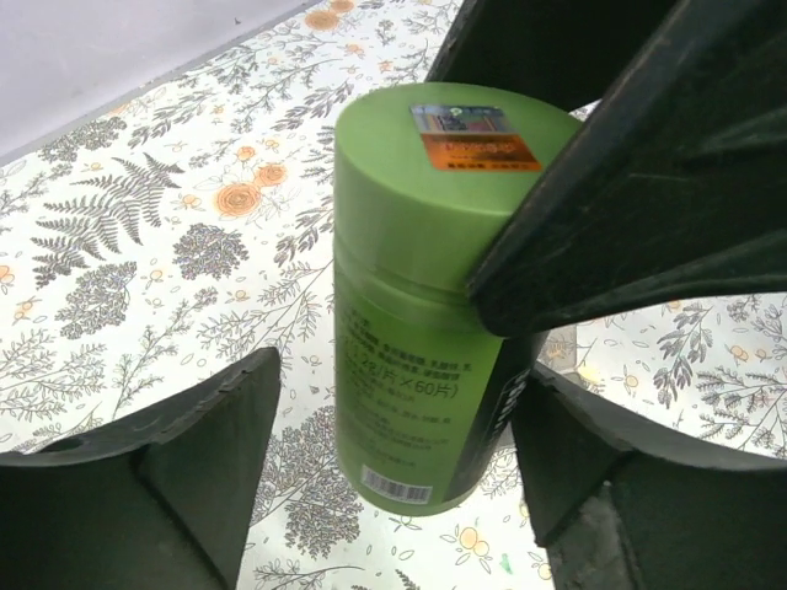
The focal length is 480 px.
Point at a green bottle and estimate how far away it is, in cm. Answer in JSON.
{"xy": [438, 160], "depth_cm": 7.6}
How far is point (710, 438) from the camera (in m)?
0.348
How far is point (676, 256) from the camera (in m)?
0.065
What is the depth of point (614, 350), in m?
0.379
